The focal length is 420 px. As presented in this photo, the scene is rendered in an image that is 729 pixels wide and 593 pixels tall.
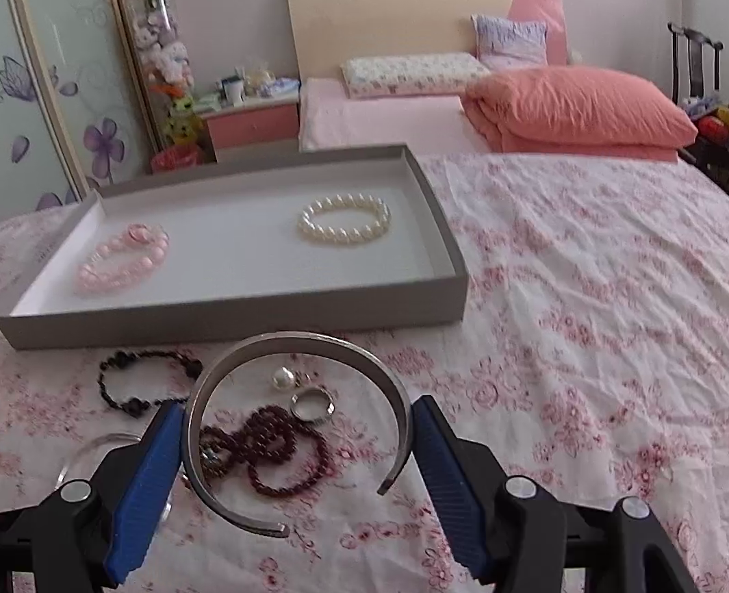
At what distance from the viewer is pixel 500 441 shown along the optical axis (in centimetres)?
18.3

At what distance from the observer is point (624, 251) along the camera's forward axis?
28.8 centimetres

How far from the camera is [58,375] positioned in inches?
8.60

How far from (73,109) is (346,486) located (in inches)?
70.56

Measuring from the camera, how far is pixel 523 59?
5.823 ft

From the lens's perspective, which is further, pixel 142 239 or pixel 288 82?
pixel 288 82

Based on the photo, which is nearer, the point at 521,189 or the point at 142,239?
the point at 142,239

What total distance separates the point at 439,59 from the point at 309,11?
673mm

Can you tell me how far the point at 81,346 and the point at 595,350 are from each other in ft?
1.06

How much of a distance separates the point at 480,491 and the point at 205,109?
6.641 feet

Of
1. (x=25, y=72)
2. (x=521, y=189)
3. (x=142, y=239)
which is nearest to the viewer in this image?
(x=142, y=239)

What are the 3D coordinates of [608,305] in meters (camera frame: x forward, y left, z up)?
(0.246, -0.162, -0.005)

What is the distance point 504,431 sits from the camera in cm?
18.8

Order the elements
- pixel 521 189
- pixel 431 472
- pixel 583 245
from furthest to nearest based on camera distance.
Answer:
pixel 521 189, pixel 583 245, pixel 431 472

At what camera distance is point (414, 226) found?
32.1 centimetres

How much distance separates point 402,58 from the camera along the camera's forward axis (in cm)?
179.5

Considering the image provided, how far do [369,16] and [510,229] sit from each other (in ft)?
6.41

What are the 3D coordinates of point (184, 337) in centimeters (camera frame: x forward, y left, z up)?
(23.3, 10.6, -2.5)

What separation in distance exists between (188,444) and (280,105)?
6.239 feet

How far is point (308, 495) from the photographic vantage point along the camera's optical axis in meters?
0.17

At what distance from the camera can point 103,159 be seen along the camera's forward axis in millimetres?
1535

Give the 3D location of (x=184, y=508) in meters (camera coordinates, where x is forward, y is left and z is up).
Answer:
(0.160, 0.078, -0.096)

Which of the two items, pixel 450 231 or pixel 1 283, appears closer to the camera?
pixel 450 231
